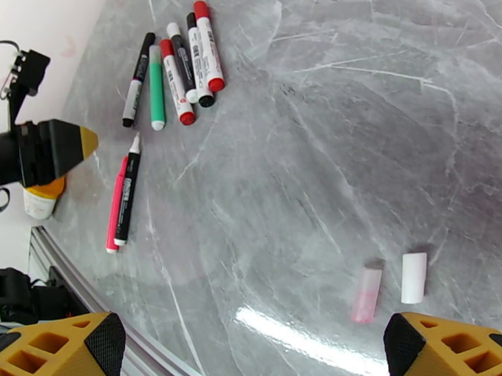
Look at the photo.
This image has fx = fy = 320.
If a portrait-mode effect kept the foreground crisp and blurred the background, which of the opaque white cap at column 414, row 261 or the pinkish-red pen at column 116, row 199 would end up blurrier?

The pinkish-red pen.

Would a small rightward shift of the gripper, as seen by the wrist camera, take it toward or away from the opaque white cap at column 414, row 261?

Toward.

Supposing the image were spun a quarter turn four times, would the pale pink cap at column 369, row 285 lie to the right or left of the pinkish-red pen at column 116, row 199?

Right.

Were both items moved onto the same ray from the camera without changing their distances, which would be the occluded one, the pinkish-red pen at column 116, row 199 or the pale pink cap at column 369, row 285?

The pinkish-red pen.

Suppose the pinkish-red pen at column 116, row 199 and the opaque white cap at column 414, row 261 swapped spots. In the image, which side of the opaque white cap at column 414, row 261 would the pinkish-red pen at column 116, row 199 then be on: right or left?

Right.

